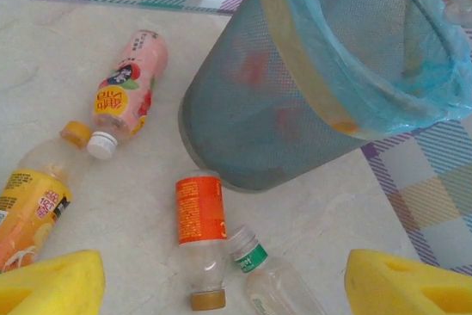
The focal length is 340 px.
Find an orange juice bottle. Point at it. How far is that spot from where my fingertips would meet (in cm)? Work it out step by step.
Where the fingertips would meet: at (224, 267), depth ≈ 9.3 cm
Orange juice bottle: at (6, 242), depth ≈ 28.5 cm
Ahead = object depth - fingertip depth = 28.5 - 9.3 = 19.2 cm
Right of the fingertips ≈ -18.5 cm
Down from the fingertips ≈ 5.2 cm
Straight-line distance = sqrt(ahead^2 + right^2 + down^2) = sqrt(19.2^2 + (-18.5)^2 + 5.2^2) = 27.2 cm
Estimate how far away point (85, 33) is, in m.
0.501
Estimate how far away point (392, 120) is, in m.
0.293
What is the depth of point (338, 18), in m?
0.481
